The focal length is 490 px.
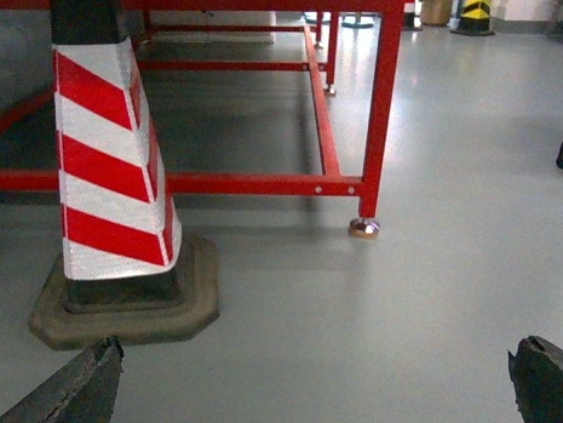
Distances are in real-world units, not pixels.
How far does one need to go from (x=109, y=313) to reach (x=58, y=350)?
112 mm

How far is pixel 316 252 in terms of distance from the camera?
1.200 metres

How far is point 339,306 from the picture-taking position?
3.330ft

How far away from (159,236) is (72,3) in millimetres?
409

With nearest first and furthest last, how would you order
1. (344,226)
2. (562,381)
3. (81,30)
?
(562,381), (81,30), (344,226)

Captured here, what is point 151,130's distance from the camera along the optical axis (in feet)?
3.090

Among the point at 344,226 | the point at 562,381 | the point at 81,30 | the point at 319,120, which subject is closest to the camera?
the point at 562,381

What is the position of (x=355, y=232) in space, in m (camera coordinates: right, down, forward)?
(0.193, 0.055, 1.276)

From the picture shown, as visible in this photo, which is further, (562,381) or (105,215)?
(105,215)

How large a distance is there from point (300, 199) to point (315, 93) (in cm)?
69.7

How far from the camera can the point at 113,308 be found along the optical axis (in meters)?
0.932

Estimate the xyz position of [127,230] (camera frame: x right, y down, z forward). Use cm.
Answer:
(-28.5, 3.6, 88.8)

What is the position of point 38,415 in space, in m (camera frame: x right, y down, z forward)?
(-0.039, 0.033, 0.075)

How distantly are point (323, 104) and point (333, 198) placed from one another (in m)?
0.504

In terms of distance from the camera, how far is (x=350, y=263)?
45.60 inches

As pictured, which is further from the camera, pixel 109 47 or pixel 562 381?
pixel 109 47

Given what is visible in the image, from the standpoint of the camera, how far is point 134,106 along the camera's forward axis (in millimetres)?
839

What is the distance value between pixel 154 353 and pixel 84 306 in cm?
17.6

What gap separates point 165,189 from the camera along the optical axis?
98.2 cm

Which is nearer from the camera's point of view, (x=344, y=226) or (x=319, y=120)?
(x=344, y=226)

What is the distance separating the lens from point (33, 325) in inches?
35.60

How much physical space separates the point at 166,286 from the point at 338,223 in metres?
0.557

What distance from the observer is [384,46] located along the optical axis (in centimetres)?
104.3
